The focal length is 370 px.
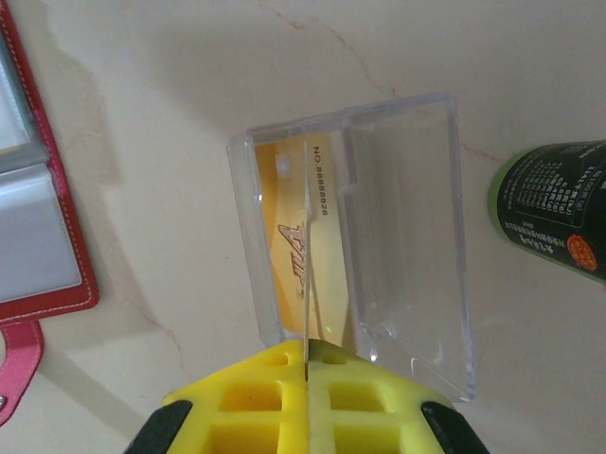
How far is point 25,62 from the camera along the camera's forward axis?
0.562 ft

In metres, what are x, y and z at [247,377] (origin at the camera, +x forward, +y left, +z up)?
(0.072, 0.010, -0.029)

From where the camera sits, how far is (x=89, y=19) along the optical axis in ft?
0.55

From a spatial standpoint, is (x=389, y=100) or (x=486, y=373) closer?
(x=389, y=100)

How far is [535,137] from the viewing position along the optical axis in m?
0.17

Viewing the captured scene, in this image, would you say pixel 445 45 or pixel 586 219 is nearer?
pixel 586 219

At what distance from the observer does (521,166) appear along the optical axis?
0.506 ft

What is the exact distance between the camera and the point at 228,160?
0.577ft

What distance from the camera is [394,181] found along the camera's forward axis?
170 millimetres

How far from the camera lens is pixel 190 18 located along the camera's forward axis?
0.17 metres

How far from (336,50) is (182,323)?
153 millimetres

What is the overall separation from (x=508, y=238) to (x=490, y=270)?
0.02m

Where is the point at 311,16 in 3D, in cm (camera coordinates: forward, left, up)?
(16.3, -0.4, 9.3)

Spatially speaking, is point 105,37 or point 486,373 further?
point 486,373

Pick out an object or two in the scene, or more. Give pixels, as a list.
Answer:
- credit card [285,274]
- clear tray [417,237]
- thin card [305,218]
- yellow-orange card [285,294]

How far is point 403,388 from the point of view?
67mm

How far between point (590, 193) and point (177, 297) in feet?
0.58

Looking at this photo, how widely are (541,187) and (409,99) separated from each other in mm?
65
